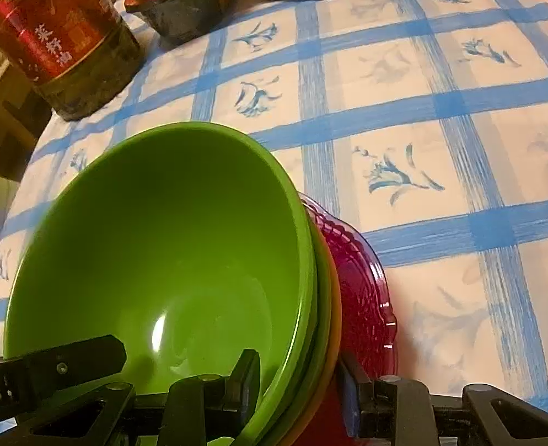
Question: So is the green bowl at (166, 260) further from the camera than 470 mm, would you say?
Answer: No

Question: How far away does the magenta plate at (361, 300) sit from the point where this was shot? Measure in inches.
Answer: 7.7 in

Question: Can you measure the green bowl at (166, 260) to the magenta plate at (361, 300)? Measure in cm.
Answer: 9.5 cm

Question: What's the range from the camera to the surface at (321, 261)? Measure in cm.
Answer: 12.0 cm

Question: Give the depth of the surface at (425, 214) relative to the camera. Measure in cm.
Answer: 26.0 cm

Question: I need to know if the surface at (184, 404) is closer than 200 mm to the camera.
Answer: Yes

